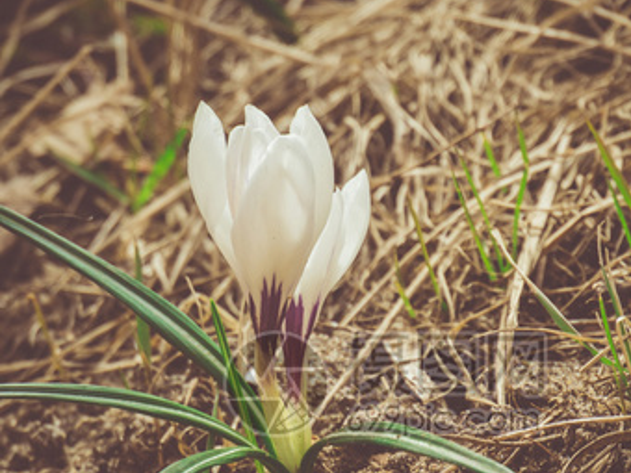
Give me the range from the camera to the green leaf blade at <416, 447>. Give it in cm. 28.0 centimetres
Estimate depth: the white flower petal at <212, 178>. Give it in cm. 29.0 centimetres
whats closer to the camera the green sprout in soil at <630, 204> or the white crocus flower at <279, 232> the white crocus flower
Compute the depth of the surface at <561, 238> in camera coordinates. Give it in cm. 36.2 centimetres
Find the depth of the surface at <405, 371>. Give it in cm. 34.6 centimetres
